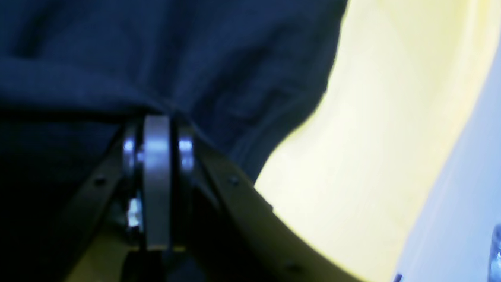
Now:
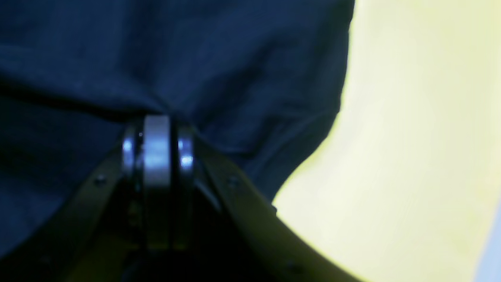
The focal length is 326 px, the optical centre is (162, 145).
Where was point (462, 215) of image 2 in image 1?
[402, 191]
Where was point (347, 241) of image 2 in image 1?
[317, 201]
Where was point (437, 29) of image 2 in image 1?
[402, 38]
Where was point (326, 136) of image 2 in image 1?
[310, 113]
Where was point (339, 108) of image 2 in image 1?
[322, 92]
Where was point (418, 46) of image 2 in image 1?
[386, 49]
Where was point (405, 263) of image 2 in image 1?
[356, 224]
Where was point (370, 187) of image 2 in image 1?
[338, 159]
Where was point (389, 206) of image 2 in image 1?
[350, 177]
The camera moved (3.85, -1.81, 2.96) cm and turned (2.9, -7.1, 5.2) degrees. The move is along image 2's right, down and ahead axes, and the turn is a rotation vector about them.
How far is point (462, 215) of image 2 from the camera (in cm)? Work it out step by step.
Match in image 1: (402, 191)
Lens distortion: small
Corrected for the turn = (402, 191) rotated by (-2.9, 7.1, -5.2) degrees = (478, 187)
Shift in y = 187 − 215 = -28 px
Pixels from centre = 187 − 145 = 42 px
Depth = (focal length × move down − pixels from centre × move ahead) / shift = (326 × (-1.81) − 42 × 2.96) / (-28) = (-590.06 − 124.32) / (-28) = -714.38 / (-28) = 25.5 cm
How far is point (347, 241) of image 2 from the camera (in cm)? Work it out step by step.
Match in image 1: (317, 201)
Lens distortion: small
Corrected for the turn = (317, 201) rotated by (-2.9, 7.1, -5.2) degrees = (377, 205)
Shift in y = 205 − 241 = -36 px
Pixels from centre = 205 − 145 = 60 px
Depth = (focal length × move down − pixels from centre × move ahead) / shift = (326 × (-1.81) − 60 × 2.96) / (-36) = (-590.06 − 177.6) / (-36) = -767.66 / (-36) = 21.3 cm
